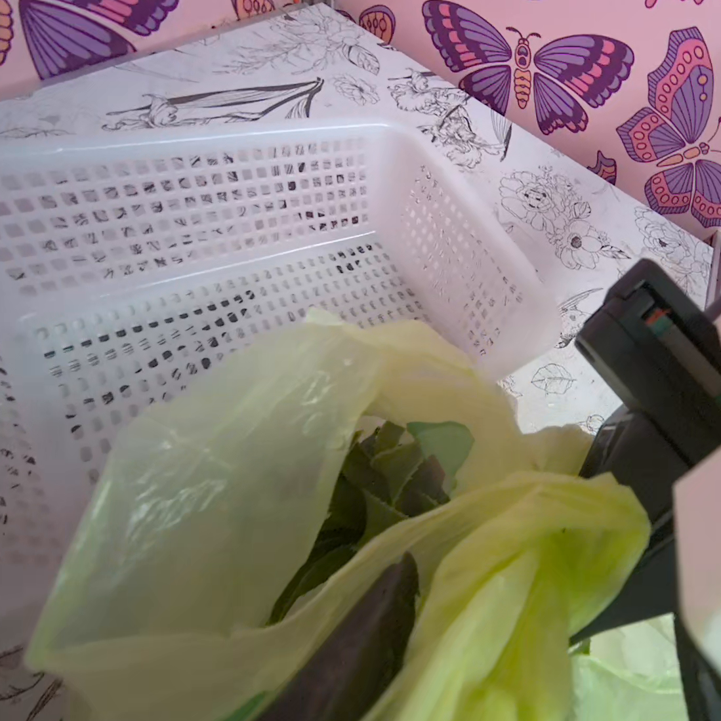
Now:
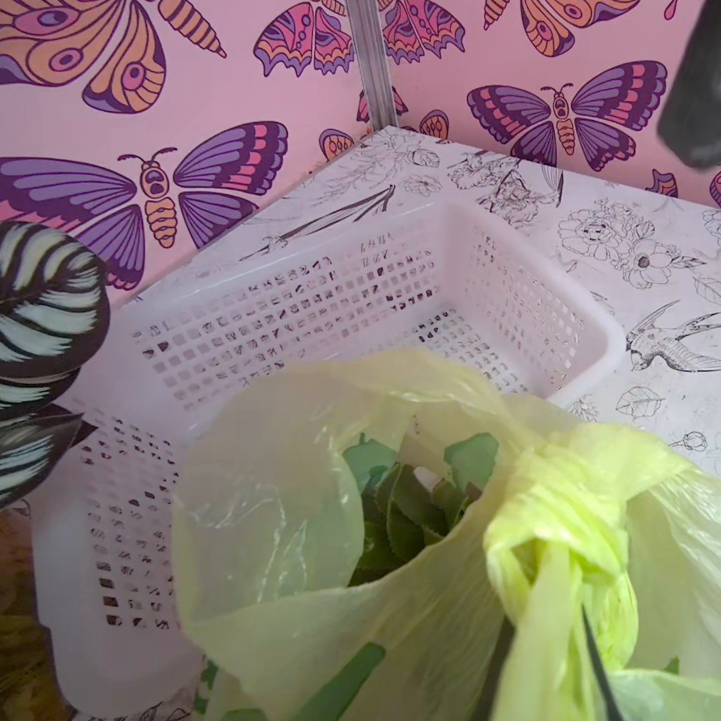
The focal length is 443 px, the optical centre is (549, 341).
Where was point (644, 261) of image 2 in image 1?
[577, 241]
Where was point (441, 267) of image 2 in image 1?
[374, 196]
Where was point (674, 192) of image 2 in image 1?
[612, 179]
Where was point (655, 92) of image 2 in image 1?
[618, 75]
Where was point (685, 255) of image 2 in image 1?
[614, 245]
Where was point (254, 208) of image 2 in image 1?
[131, 50]
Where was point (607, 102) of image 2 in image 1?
[571, 68]
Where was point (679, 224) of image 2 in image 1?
[613, 212]
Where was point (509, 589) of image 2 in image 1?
moved
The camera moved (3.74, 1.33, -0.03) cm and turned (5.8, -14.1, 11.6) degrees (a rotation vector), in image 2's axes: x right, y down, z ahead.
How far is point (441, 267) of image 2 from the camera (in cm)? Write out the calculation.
Same point in image 1: (374, 196)
Lens distortion: small, but non-square pixels can throw off triangulation
Depth ≈ 48.9 cm
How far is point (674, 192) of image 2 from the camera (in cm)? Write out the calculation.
Same point in image 1: (612, 179)
Lens distortion: small, but non-square pixels can throw off triangulation
Depth ≈ 73.0 cm
